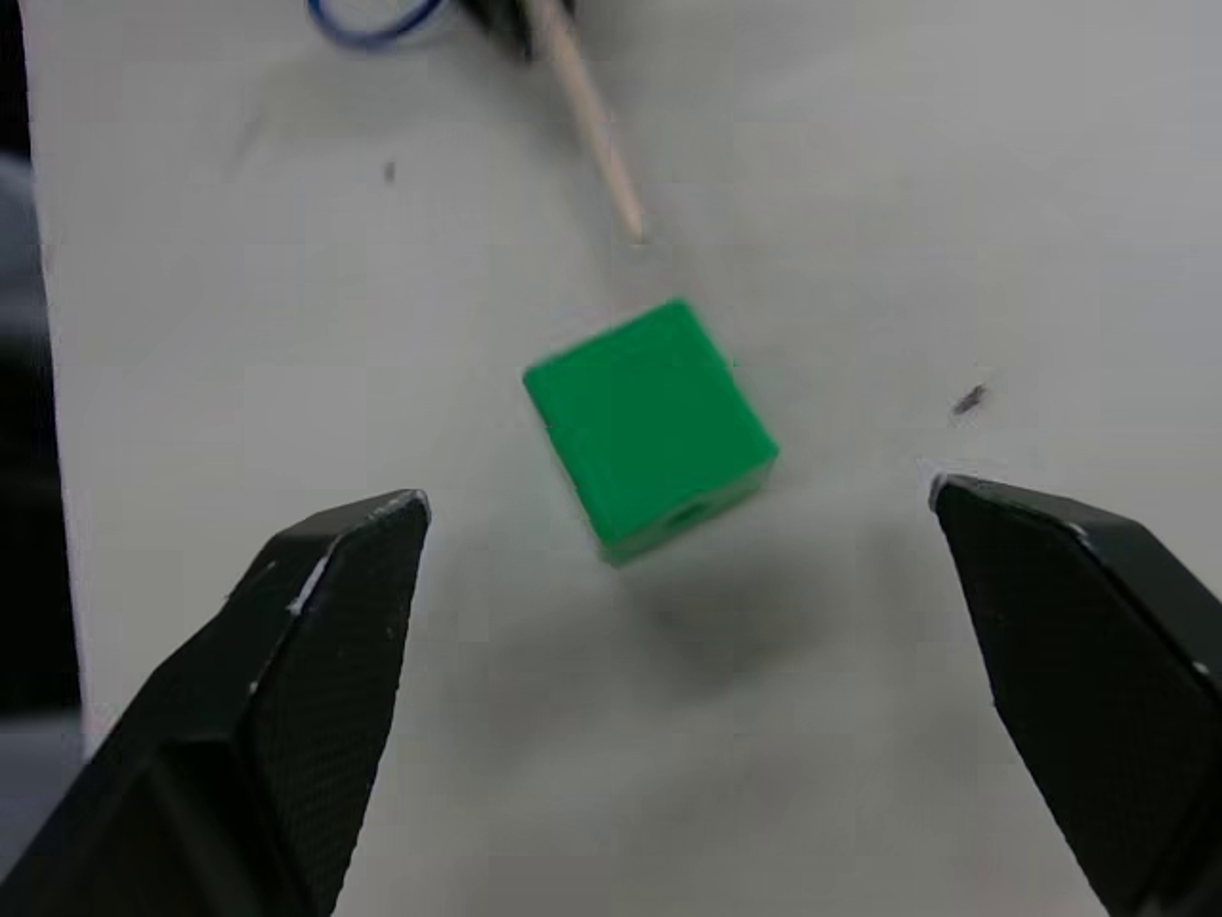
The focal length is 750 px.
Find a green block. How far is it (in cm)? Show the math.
Location: (659, 440)
Edge pixels: (566, 469), (737, 389)
Span in pixels = √((737 − 566)² + (469 − 389)²) = 189 px
True span ≈ 2.8 cm
Depth = focal length × true span / span in pixels = 750 × 2.8 / 189 = 11.1 cm
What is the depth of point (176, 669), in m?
0.061
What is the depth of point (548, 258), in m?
0.143
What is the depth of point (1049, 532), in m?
0.075
